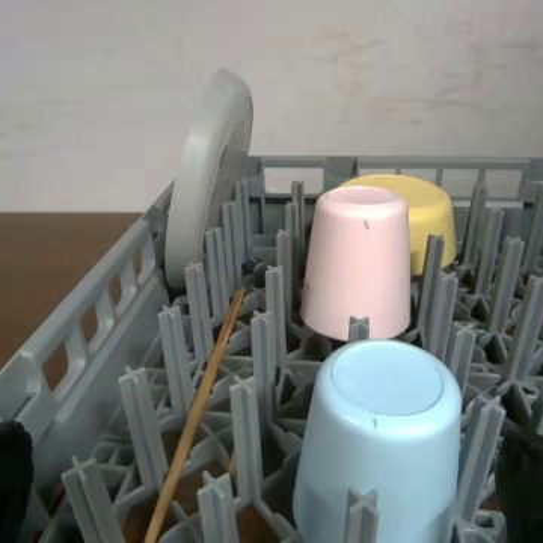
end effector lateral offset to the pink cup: Right 57 mm
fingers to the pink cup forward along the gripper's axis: 199 mm
